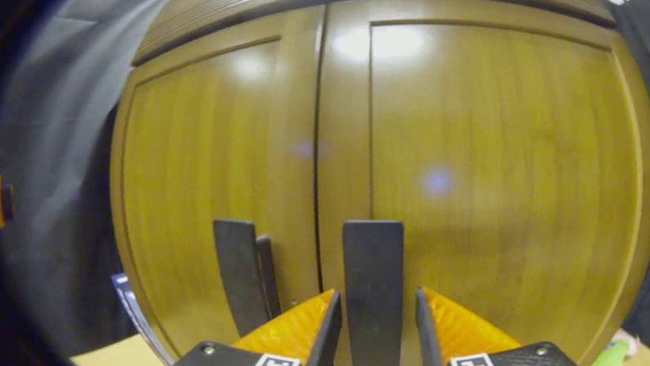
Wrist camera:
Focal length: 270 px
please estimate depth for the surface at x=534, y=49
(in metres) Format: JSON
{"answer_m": 0.111}
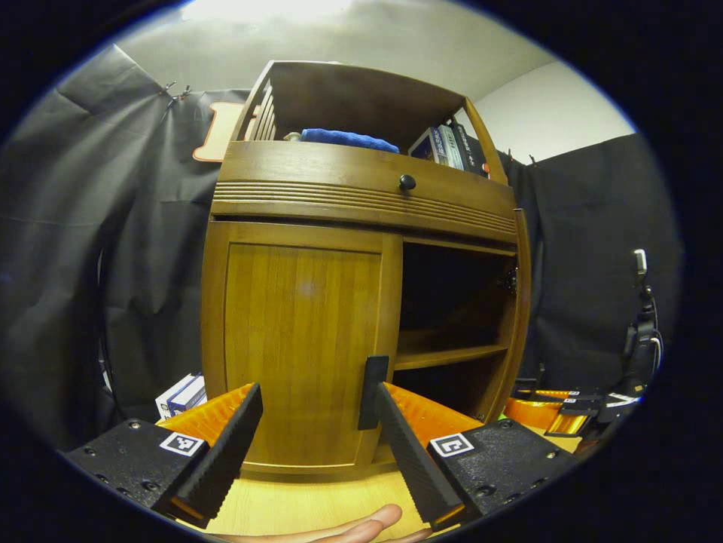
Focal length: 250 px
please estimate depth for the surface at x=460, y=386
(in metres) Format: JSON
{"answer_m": 0.521}
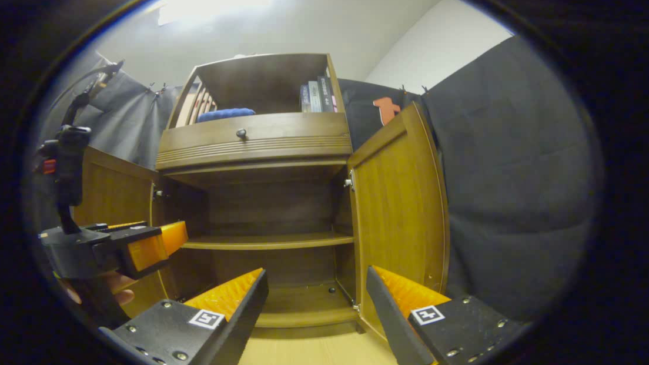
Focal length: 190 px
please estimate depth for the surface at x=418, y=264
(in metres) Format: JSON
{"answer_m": 0.221}
